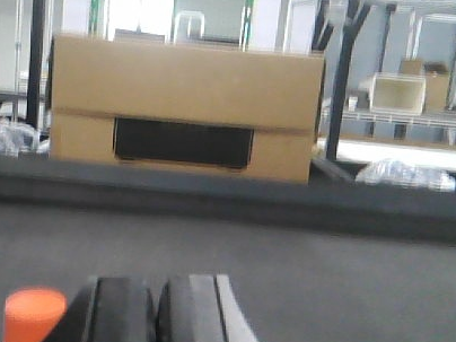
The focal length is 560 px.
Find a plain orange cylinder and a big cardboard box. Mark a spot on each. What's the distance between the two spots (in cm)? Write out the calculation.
Plain orange cylinder: pixel (35, 310), depth ~ 40.0 cm
Big cardboard box: pixel (155, 105), depth ~ 93.6 cm
Difference across the image ~ 21.3 cm
Depth difference = 93.6 - 40.0 = 53.6 cm
Distance = sqrt(difference across the image**2 + depth difference**2) = sqrt(21.3**2 + 53.6**2) = 57.7 cm
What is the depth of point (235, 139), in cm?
95.2
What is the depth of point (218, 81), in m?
0.929
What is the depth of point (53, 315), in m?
0.402
